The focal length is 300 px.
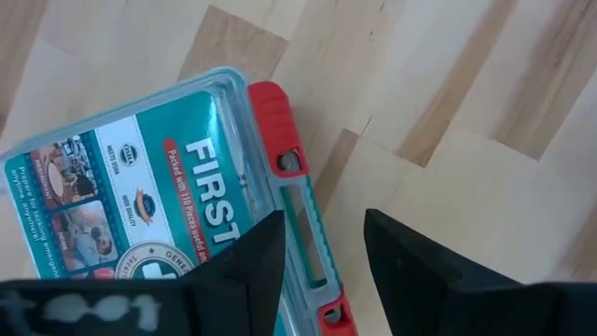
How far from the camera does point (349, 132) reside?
0.500ft

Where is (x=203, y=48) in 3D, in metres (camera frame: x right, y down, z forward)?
(-0.051, -0.064, 0.157)

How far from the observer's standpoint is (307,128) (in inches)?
6.09

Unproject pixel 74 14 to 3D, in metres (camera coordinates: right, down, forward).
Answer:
(-0.125, -0.086, 0.165)

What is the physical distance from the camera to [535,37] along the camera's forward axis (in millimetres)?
138

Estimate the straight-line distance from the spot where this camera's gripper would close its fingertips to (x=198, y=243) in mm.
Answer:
51

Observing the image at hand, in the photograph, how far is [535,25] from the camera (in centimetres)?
13.7

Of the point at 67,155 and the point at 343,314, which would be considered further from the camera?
the point at 343,314

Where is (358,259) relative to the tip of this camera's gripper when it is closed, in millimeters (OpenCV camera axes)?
(20, 27, 48)

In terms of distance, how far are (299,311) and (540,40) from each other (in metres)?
0.164

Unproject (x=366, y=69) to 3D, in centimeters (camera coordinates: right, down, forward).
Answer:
(3.2, -5.0, 14.8)

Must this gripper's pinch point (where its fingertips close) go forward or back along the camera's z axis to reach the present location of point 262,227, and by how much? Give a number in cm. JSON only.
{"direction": "back", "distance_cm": 2.0}

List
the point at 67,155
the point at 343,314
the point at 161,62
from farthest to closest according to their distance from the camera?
1. the point at 161,62
2. the point at 343,314
3. the point at 67,155

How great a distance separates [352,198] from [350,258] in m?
0.032

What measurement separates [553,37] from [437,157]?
0.241 feet

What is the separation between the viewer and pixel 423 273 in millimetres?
66

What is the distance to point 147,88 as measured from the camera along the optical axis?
164 mm

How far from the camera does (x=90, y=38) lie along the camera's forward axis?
0.541ft

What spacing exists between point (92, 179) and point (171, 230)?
36mm

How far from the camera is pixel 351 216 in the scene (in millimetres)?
156

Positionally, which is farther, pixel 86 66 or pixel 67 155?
pixel 86 66

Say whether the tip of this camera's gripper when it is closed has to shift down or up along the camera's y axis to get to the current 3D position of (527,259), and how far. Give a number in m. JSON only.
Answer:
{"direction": "down", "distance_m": 0.025}

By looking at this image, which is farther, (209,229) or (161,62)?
(161,62)

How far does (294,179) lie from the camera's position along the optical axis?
0.408ft

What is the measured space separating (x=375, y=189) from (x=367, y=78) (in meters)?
0.055

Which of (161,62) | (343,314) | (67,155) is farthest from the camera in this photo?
(161,62)
